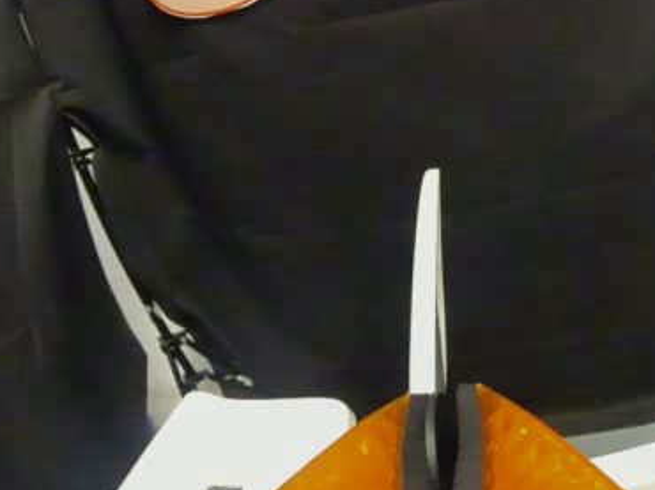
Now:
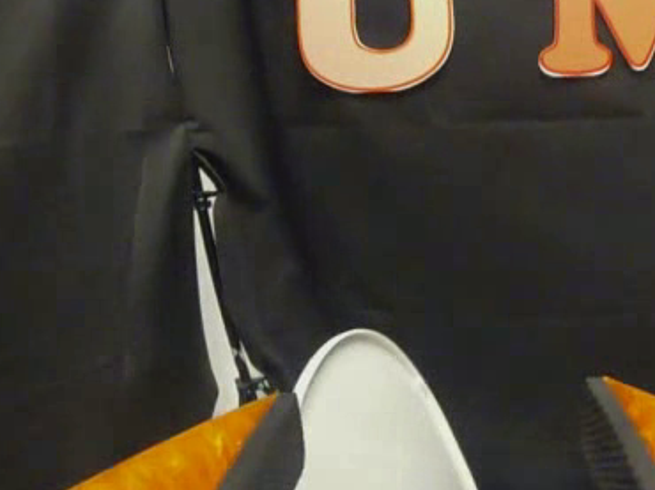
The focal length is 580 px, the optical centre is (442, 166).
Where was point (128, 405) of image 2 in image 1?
[47, 382]
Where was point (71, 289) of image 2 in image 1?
out of view
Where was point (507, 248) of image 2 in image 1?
[385, 151]
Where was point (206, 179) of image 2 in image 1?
[80, 137]
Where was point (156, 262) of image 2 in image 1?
[45, 230]
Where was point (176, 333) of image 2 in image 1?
[82, 299]
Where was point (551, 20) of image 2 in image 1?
out of view
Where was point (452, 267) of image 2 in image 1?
[336, 180]
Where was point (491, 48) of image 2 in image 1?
out of view
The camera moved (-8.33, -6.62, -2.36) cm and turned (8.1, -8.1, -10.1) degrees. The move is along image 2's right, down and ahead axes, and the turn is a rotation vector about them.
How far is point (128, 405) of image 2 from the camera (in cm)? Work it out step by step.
Match in image 1: (47, 382)
Lens distortion: too large to triangulate
Depth by eye ≈ 88.6 cm
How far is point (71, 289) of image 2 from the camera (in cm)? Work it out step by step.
Match in image 1: out of view, so can't triangulate
Depth by eye ≈ 81.0 cm
